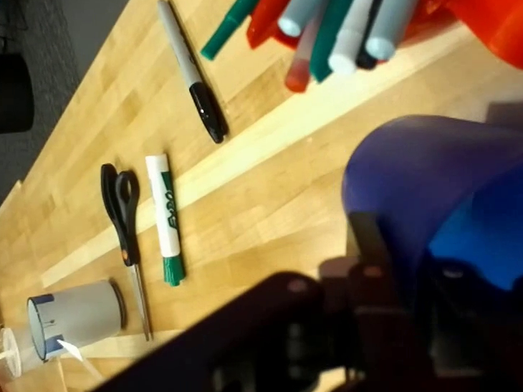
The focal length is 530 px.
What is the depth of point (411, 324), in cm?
9.9
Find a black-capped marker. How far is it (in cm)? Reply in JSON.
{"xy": [192, 74], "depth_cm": 39.9}
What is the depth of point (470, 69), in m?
0.23
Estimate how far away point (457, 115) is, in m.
0.23
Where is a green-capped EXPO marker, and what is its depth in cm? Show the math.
Pixel: (164, 213)
Edges: (156, 155), (176, 285)
Apparent span = sqrt((176 - 156)^2 + (285 - 155)^2) = 132 px
Physical span ≈ 11.7 cm
Depth = focal length * physical span / apparent span = 530 * 11.7 / 132 = 47.0 cm
